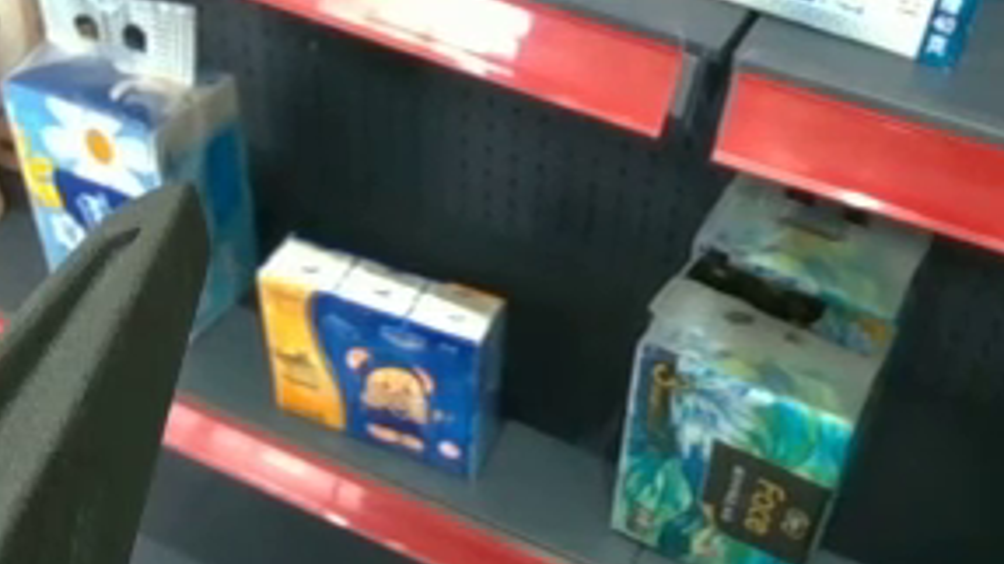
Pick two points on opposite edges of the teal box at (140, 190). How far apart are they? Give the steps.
Real size ≈ 15.7 cm
Opposite edges: (32, 209), (246, 173)
Size in pixels = √((246 − 32)² + (209 − 173)²) = 217 px
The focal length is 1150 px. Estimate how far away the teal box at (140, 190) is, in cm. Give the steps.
Distance from the camera = focal length × real size ÷ size in pixels = 1150 × 15.7 ÷ 217 = 83.2 cm
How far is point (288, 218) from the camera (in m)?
1.112
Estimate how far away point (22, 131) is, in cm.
80.6
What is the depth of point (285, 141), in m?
1.061
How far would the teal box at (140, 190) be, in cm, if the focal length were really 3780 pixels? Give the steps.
Distance from the camera = focal length × real size ÷ size in pixels = 3780 × 15.7 ÷ 217 = 273.5 cm
